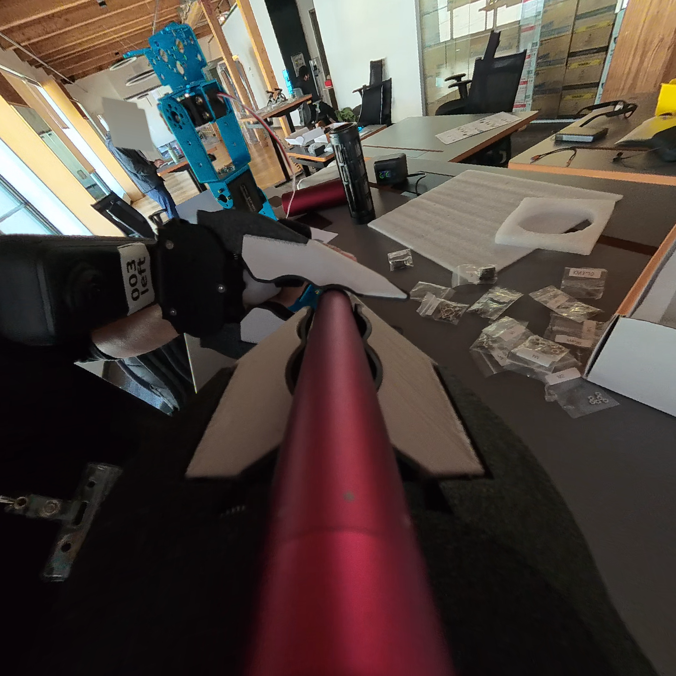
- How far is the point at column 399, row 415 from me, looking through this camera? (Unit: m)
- ~0.077 meters
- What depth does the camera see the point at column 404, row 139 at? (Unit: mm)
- ~2099 millimeters
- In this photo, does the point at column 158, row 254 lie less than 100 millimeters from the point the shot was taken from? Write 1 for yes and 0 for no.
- 0
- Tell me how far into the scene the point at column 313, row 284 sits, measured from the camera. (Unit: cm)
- ~16.3 centimeters
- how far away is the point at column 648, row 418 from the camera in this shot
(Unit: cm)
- ~23.7 centimeters
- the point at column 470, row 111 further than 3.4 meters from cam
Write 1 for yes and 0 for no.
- 0
